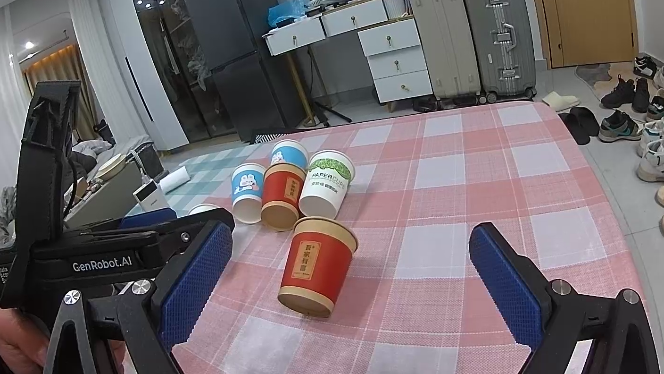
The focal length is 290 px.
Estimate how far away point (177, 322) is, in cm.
6.3
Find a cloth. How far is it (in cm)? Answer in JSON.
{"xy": [414, 348], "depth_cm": 19.9}
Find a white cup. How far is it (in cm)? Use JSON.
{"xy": [330, 175], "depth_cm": 39.6}
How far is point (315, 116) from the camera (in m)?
2.318
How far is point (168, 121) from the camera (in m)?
2.665
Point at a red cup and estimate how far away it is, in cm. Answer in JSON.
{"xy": [322, 248], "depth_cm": 26.6}
